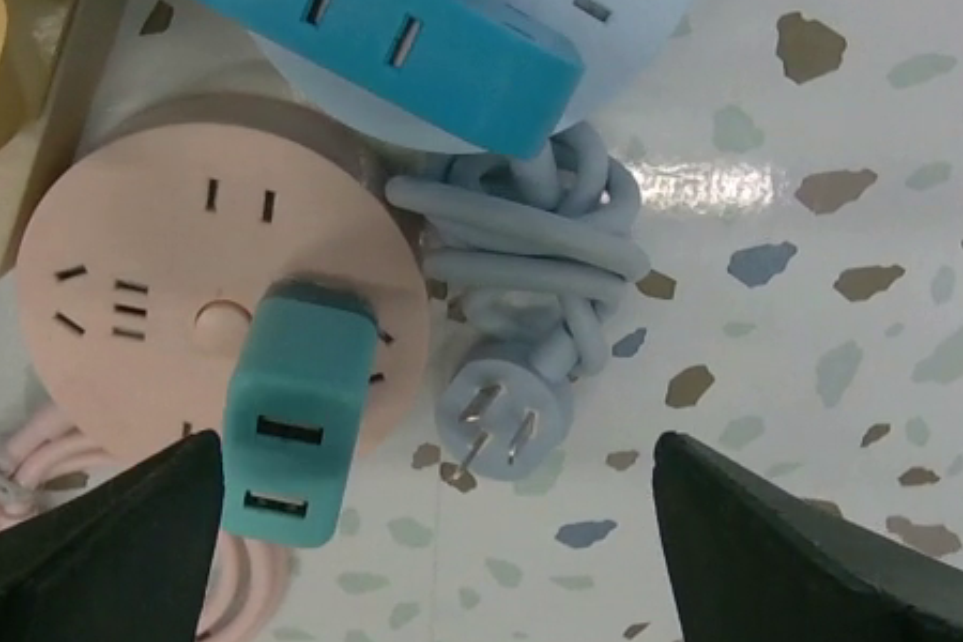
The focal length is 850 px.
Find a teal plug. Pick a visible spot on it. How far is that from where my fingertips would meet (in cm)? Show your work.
Where the fingertips would meet: pixel (436, 457), depth: about 14.9 cm
Teal plug: pixel (302, 379), depth: about 15.8 cm
Ahead = object depth - fingertip depth = 15.8 - 14.9 = 0.9 cm
Right of the fingertips: about -2.5 cm
Down from the fingertips: about -1.3 cm
Total distance = sqrt(ahead^2 + right^2 + down^2) = sqrt(0.9^2 + (-2.5)^2 + (-1.3)^2) = 3.0 cm
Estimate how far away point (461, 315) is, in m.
0.24
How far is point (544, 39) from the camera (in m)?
0.13
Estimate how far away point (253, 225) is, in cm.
19.2
